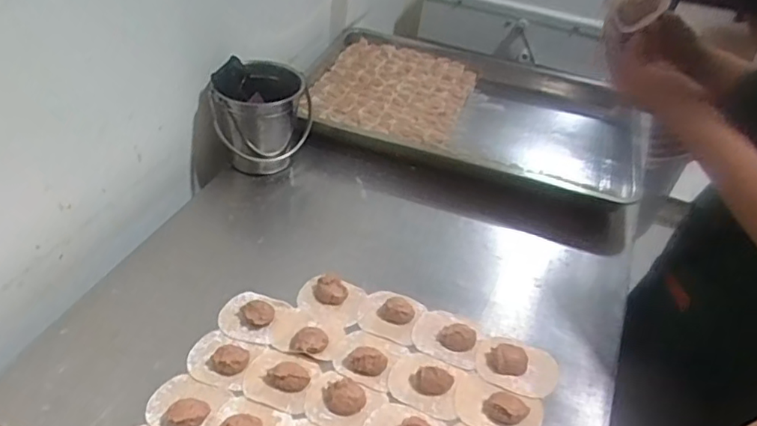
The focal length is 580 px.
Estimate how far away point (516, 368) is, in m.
0.651
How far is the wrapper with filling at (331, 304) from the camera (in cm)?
71.8
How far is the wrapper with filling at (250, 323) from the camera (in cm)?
69.6
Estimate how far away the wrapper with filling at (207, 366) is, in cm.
65.0
